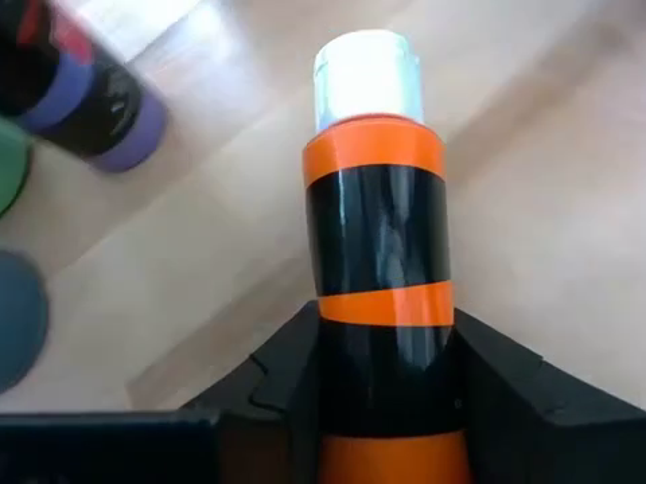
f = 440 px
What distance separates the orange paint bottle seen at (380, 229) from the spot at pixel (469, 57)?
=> 7.7 cm.
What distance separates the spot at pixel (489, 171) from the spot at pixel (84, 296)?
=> 13.0 cm.
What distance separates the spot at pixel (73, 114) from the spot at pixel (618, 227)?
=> 14.6 cm.
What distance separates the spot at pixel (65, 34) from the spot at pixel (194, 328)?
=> 8.3 cm.
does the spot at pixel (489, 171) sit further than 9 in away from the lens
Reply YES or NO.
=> NO.
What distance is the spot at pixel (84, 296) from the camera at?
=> 14.2 cm.
